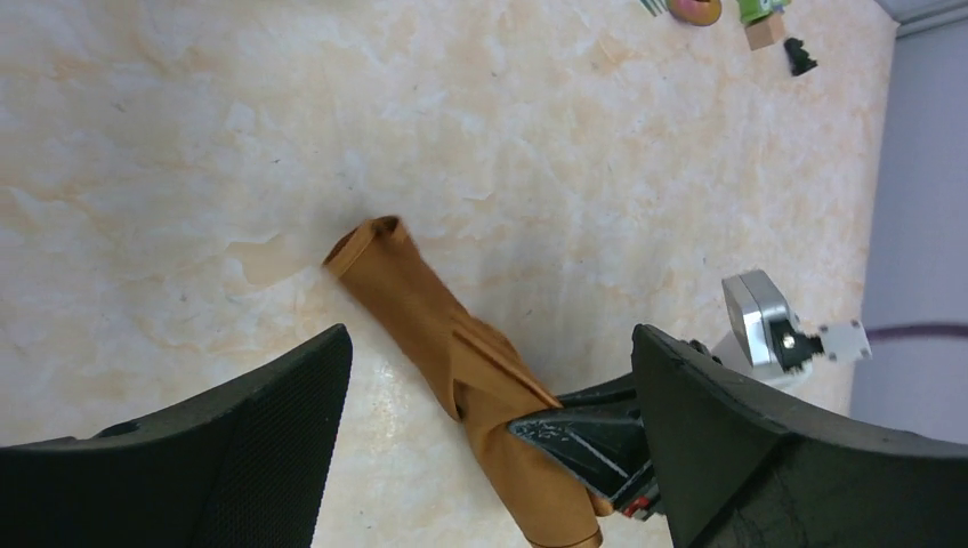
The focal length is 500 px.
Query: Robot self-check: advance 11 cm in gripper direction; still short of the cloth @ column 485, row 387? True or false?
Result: False.
